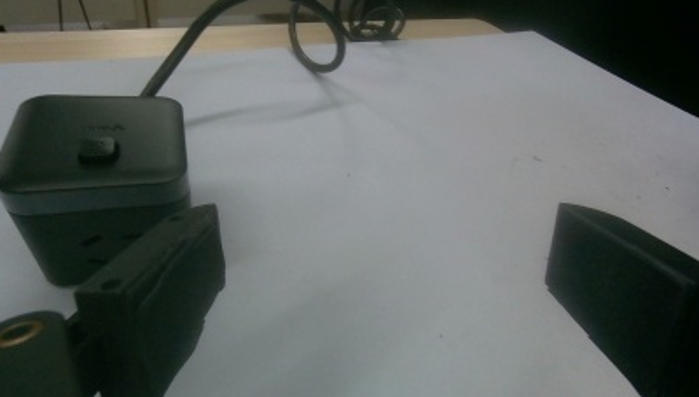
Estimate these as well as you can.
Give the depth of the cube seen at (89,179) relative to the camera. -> 13.1 cm
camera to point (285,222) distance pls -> 21.3 cm
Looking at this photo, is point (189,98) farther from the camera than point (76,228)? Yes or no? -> yes
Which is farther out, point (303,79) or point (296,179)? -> point (303,79)
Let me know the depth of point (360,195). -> 24.3 cm
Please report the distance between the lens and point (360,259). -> 20.6 cm
